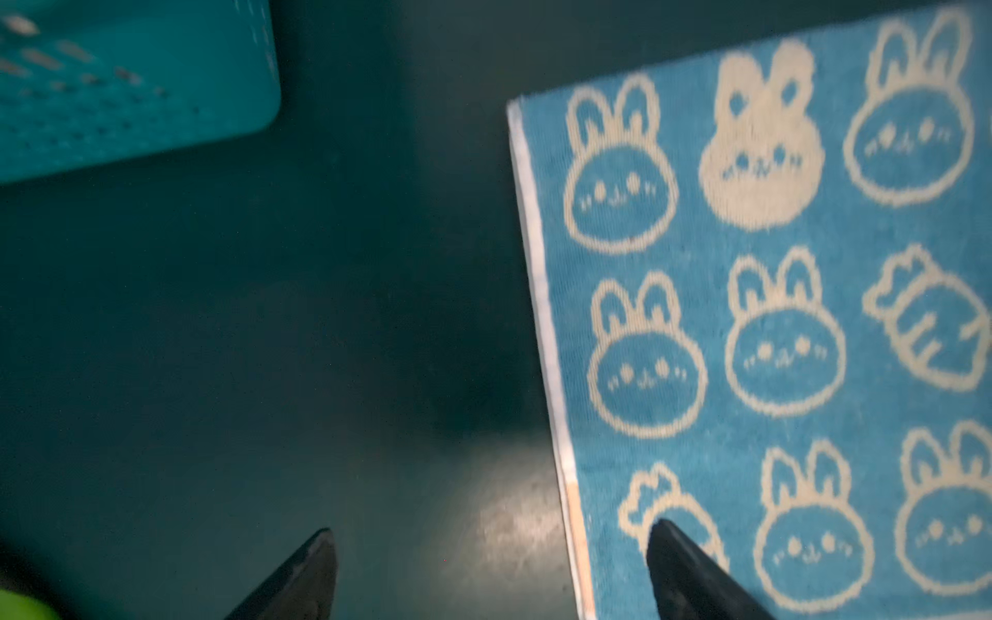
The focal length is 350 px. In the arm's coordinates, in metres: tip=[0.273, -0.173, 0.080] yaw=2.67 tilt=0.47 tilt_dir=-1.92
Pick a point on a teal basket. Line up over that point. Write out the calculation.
Teal basket: at (129, 78)
Spot straight below the gripper: (495, 449)
Offset right in the image ~ -0.118 m
Offset up in the image ~ 0.132 m
Image right, in the arm's axes = (cos(yaw), sin(yaw)) = (cos(2.67), sin(2.67)) = (-0.891, 0.454)
Image up, in the arm's axes = (-sin(yaw), cos(yaw)) = (-0.454, -0.891)
Move = offset right * image right + offset up * image up = -0.118 * (-0.891, 0.454) + 0.132 * (-0.454, -0.891) = (0.045, -0.171) m
Target = tip + move = (0.273, -0.173) + (0.045, -0.171) = (0.318, -0.344) m
Distance to move = sqrt(0.045**2 + (-0.171)**2) = 0.177 m
Lined up to begin with (within 0.02 m)? 0.177 >= 0.02, so no
